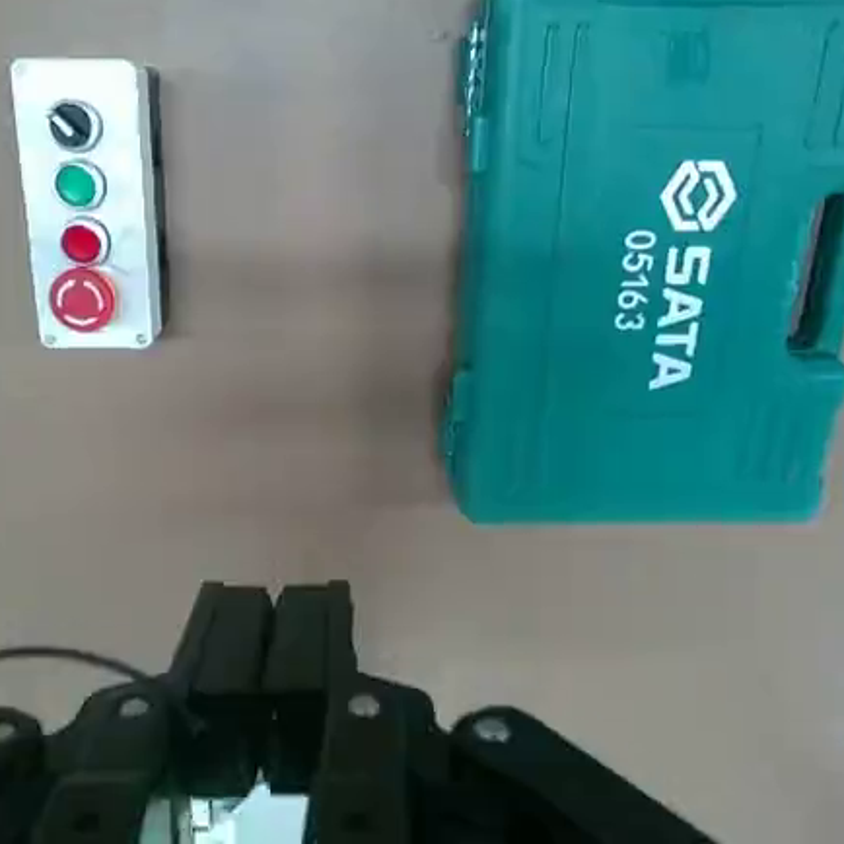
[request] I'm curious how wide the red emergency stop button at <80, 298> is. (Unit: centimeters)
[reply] 3.9 centimeters
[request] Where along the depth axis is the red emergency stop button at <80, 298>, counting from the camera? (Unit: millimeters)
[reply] 442 millimeters
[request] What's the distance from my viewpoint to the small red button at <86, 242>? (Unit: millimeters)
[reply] 440 millimeters
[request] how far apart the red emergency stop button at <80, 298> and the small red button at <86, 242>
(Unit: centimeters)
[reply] 3.3 centimeters
